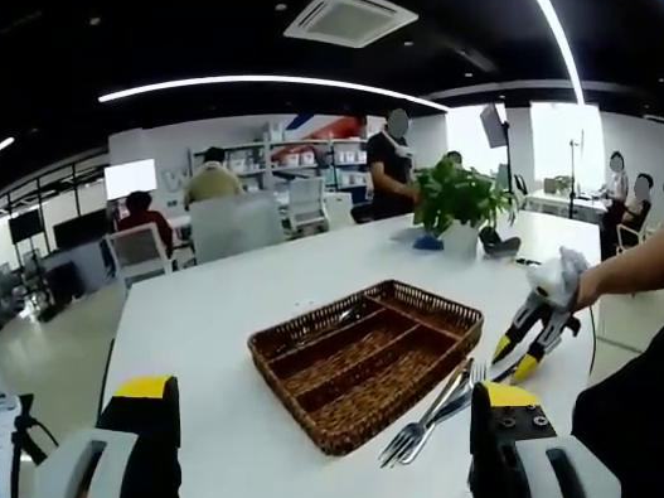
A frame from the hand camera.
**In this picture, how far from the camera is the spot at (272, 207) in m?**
approximately 1.36 meters

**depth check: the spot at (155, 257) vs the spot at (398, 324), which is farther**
the spot at (155, 257)

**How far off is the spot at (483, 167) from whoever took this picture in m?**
approximately 4.35 meters

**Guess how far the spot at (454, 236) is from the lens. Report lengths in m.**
approximately 0.84 meters

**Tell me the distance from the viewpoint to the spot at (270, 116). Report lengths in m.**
approximately 4.41 meters

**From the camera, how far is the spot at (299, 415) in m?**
approximately 0.28 meters

